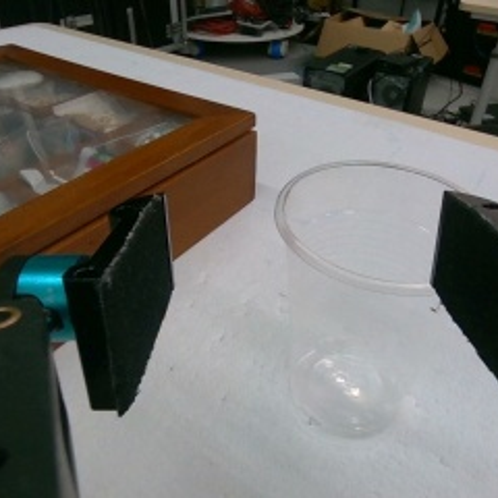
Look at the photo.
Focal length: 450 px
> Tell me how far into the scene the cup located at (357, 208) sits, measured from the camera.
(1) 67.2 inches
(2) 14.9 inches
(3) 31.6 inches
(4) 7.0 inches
(4)
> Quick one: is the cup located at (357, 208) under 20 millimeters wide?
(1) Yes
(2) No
(2)
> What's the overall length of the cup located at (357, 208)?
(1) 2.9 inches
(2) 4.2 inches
(2)
